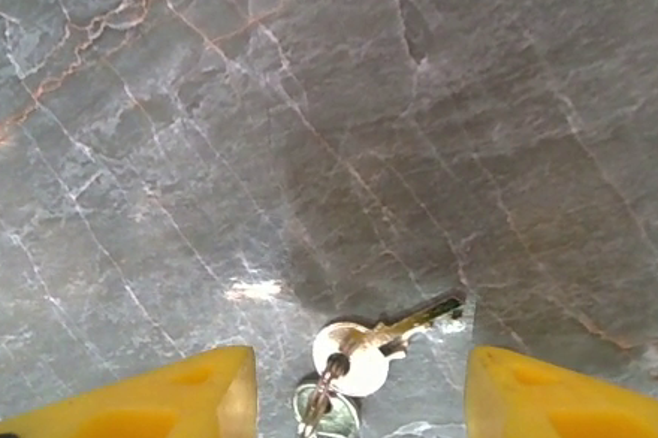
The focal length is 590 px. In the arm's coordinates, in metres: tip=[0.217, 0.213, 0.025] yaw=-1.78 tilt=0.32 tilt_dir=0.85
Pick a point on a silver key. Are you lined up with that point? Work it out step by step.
Silver key: at (380, 335)
Going straight down, the gripper lands at: (379, 334)
Error right in the picture ≈ 0.000 m
Error up in the picture ≈ 0.000 m
Picture right, in the arm's axes = (cos(yaw), sin(yaw)) = (cos(-1.78), sin(-1.78)) = (-0.208, -0.978)
Picture up, in the arm's axes = (-sin(yaw), cos(yaw)) = (0.978, -0.208)
Move = error right × picture right + error up × picture up = 0.000 × (-0.208, -0.978) + 0.000 × (0.978, -0.208) = (0.000, 0.000) m
Target = tip + move = (0.217, 0.213) + (0.000, 0.000) = (0.217, 0.213) m
Length of the move = √(0.000² + 0.000²) = 0.000 m
Lined up (within 0.02 m)? 0.000 < 0.02, so yes
